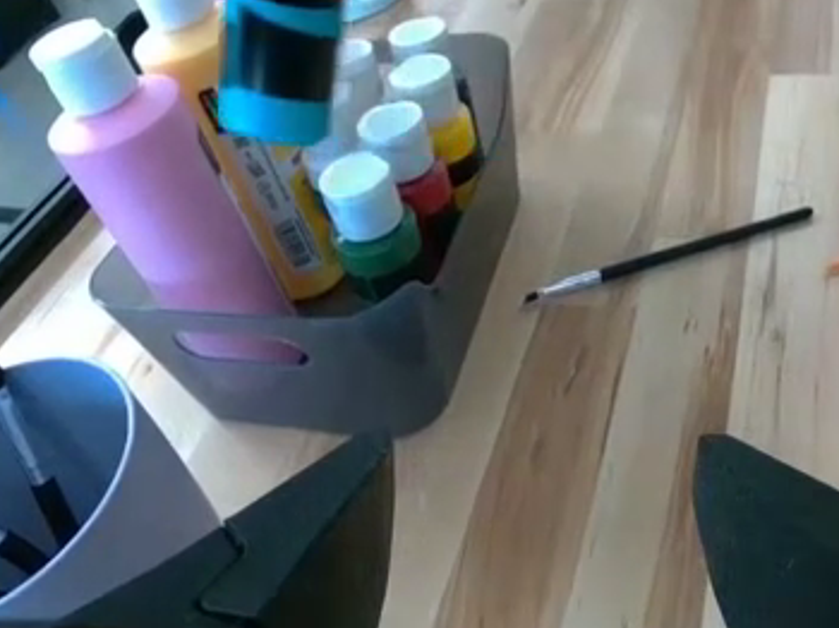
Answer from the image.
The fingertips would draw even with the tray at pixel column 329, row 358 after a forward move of 17 centimeters.
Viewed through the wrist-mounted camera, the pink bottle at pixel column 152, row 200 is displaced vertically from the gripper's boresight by 1 centimeter up.
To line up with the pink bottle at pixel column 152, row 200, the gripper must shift left.
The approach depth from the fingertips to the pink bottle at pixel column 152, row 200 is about 18 centimeters.
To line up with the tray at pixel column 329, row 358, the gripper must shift left.
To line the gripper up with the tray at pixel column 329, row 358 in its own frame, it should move 6 centimeters to the left and 5 centimeters down.
